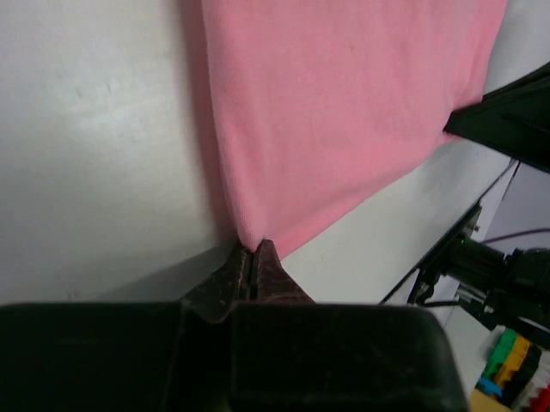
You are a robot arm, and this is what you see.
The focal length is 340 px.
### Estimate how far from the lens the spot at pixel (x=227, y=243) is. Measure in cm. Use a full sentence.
In this image, the depth of the spot at pixel (x=227, y=243) is roughly 14.3 cm.

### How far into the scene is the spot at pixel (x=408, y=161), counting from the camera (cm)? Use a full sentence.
Judging by eye, the spot at pixel (x=408, y=161) is 22.2 cm from the camera.

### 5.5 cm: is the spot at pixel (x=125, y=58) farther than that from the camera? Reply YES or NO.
YES

